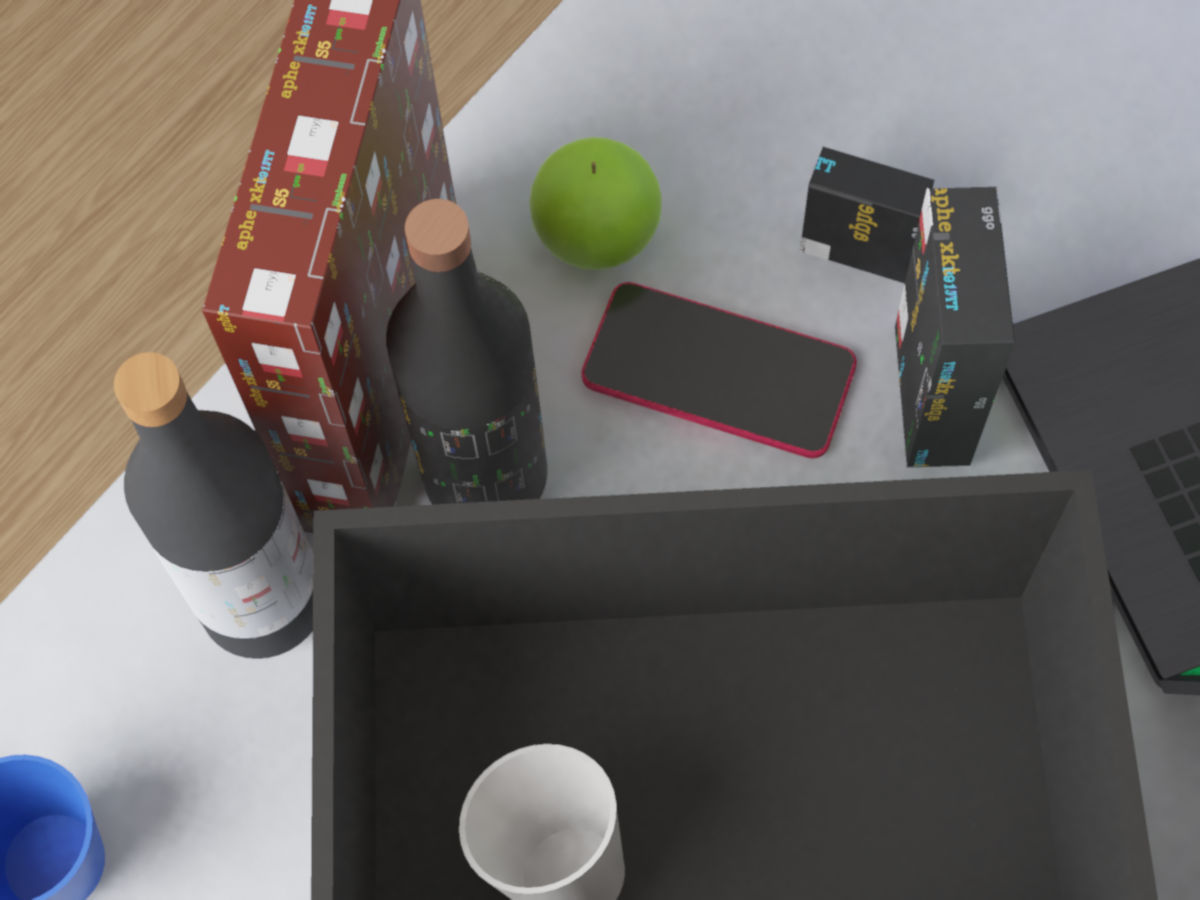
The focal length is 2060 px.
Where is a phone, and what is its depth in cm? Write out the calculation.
Position in the image: (720, 369)
Endpoints: (597, 330), (842, 407)
Span in pixels = sqrt((842 - 597)^2 + (407 - 330)^2) = 257 px
Real span ≈ 15.8 cm
Depth = focal length * real span / span in pixels = 2060 * 15.8 / 257 = 126.6 cm
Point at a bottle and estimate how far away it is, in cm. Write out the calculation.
Position in the image: (215, 514)
Endpoints: (149, 542), (273, 464)
Span in pixels = sqrt((273 - 149)^2 + (542 - 464)^2) = 146 px
Real span ≈ 7.4 cm
Depth = focal length * real span / span in pixels = 2060 * 7.4 / 146 = 104.4 cm
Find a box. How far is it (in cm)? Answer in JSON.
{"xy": [330, 248], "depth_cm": 98.1}
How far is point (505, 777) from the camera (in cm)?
109.0
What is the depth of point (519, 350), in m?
1.07
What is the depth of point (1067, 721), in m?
1.10
